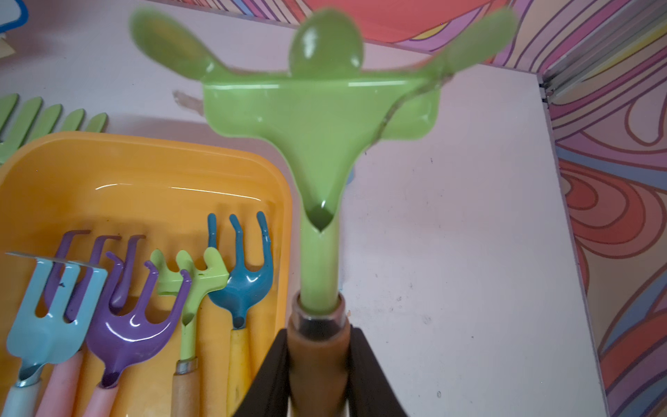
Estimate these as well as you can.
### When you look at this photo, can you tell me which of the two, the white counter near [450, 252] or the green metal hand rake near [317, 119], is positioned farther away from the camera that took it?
the white counter

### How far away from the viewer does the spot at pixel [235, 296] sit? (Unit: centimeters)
24.8 cm

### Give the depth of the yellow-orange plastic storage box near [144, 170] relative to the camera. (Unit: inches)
10.2 in

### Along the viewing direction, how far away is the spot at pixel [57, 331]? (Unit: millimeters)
205 mm

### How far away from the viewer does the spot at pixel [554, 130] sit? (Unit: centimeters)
41.8 cm

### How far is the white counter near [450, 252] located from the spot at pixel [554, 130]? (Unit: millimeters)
329 mm

